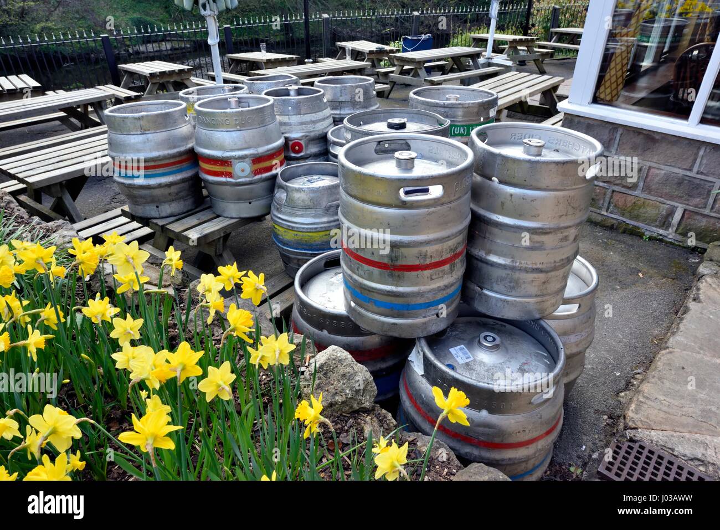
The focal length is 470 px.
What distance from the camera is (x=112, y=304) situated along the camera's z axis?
2.20 metres

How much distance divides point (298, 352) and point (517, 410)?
3.06 feet

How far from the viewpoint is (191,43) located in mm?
11727

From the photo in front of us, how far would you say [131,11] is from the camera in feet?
48.1

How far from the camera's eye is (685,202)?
3814 millimetres

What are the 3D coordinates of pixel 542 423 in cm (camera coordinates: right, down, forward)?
(73, 64, 190)

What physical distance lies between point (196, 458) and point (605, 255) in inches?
141

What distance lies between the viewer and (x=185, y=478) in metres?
1.21

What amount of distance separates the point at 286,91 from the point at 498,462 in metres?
2.96

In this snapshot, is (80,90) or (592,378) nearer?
(592,378)

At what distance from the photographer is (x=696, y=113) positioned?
3607 mm

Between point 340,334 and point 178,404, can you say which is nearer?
point 178,404

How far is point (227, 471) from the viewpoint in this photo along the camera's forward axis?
1303 mm

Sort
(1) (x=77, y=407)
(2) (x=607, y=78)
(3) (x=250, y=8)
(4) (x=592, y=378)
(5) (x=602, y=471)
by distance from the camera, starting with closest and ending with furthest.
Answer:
(1) (x=77, y=407)
(5) (x=602, y=471)
(4) (x=592, y=378)
(2) (x=607, y=78)
(3) (x=250, y=8)

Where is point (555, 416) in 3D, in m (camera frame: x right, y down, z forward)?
(0.81, 0.63, 1.96)

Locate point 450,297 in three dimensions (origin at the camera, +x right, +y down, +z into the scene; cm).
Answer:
(37, 13, 192)

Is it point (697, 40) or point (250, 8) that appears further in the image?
point (250, 8)

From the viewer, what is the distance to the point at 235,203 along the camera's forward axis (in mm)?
3211

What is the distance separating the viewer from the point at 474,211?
1.91 m

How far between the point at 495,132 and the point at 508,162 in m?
0.44

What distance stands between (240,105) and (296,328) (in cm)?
172

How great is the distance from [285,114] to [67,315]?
2050mm

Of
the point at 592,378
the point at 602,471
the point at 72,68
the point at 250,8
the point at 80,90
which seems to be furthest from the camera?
the point at 250,8
